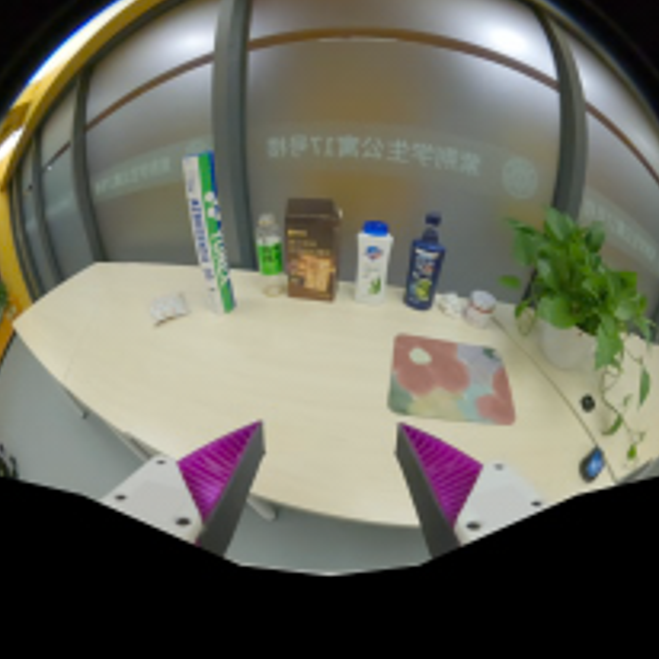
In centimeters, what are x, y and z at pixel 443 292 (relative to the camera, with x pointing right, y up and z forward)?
(36.9, 11.8, 85.3)

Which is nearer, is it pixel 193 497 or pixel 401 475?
pixel 193 497

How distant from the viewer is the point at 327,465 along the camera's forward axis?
1.261 feet

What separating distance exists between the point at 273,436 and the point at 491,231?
0.77 m

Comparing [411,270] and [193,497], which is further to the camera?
[411,270]

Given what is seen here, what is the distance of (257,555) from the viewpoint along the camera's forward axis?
0.81 metres

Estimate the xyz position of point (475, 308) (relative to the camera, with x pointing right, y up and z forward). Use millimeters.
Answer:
(350, 48, 609)

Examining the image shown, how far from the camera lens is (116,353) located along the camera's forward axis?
548mm

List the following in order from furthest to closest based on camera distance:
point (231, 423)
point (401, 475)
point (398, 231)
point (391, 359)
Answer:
point (398, 231) > point (391, 359) > point (231, 423) > point (401, 475)

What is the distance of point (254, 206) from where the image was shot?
804 millimetres

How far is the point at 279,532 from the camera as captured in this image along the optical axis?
0.90m

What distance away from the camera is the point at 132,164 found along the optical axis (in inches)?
29.19

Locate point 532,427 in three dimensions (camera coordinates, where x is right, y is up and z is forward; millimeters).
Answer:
(388, -190, 404)

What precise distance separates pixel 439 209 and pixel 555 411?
1.969 feet

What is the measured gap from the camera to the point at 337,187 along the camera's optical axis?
71.8 cm

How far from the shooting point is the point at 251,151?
686mm

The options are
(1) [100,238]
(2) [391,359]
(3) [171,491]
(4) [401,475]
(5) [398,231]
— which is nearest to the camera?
(3) [171,491]

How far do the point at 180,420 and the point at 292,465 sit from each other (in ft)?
0.72

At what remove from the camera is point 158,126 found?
2.075 ft

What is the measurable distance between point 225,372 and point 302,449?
225 millimetres

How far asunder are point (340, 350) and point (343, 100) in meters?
0.64

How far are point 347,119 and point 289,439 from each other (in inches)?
29.64

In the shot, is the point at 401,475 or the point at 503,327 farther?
the point at 503,327
